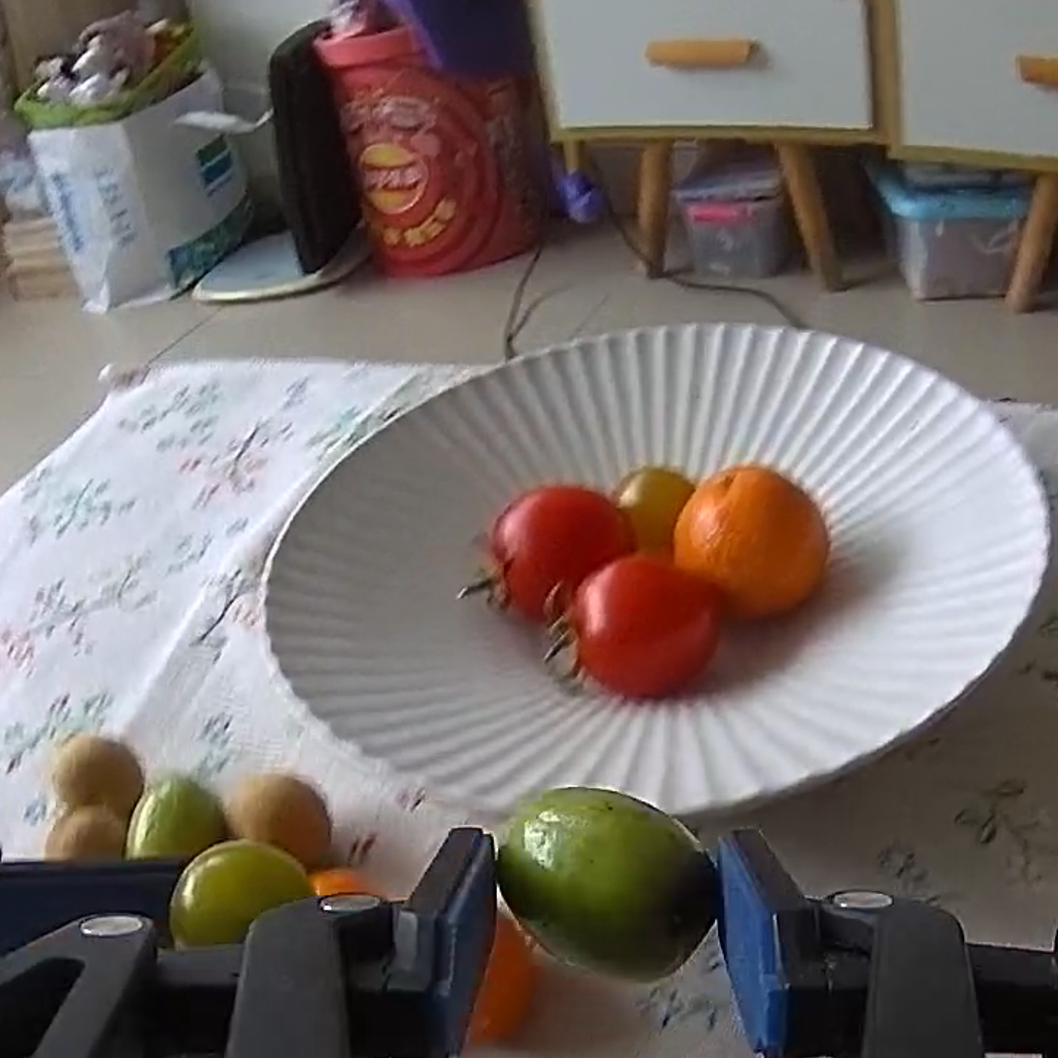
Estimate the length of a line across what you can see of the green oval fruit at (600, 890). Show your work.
True span ≈ 2.3 cm
Endpoints: (565, 960), (644, 803)
Span in pixels = √((644 - 565)² + (960 - 803)²) = 176 px
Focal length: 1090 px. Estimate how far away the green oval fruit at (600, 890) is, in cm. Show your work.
Depth = focal length × true span / span in pixels = 1090 × 2.3 / 176 = 14.2 cm
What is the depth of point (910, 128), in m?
1.006
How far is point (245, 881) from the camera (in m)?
0.170
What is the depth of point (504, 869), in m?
0.143
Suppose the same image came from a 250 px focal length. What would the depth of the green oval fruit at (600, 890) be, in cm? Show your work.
Depth = focal length × true span / span in pixels = 250 × 2.3 / 176 = 3.3 cm
